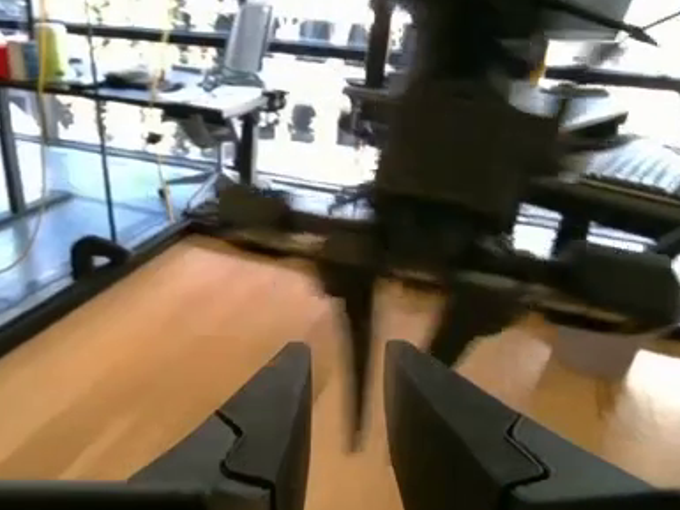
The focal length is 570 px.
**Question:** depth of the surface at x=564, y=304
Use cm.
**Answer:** roughly 23.1 cm

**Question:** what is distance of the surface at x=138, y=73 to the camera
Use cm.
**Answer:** roughly 242.8 cm

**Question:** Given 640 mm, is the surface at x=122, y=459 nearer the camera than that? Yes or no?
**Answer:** yes

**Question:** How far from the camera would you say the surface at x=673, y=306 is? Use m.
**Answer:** roughly 0.215 m

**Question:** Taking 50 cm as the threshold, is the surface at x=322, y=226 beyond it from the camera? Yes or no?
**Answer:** no

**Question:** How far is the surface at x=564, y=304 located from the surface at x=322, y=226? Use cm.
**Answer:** roughly 9.9 cm

